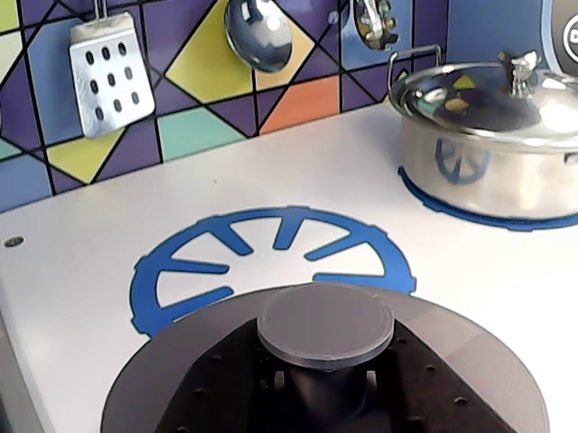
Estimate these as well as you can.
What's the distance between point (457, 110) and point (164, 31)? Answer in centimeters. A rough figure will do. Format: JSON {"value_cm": 14}
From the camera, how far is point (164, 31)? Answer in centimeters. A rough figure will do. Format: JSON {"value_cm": 27}
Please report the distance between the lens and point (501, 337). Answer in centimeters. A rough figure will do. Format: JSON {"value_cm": 17}
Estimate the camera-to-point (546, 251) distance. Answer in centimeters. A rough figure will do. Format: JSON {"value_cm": 21}
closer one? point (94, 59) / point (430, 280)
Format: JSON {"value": "point (430, 280)"}
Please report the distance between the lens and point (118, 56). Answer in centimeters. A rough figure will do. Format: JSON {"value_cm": 25}
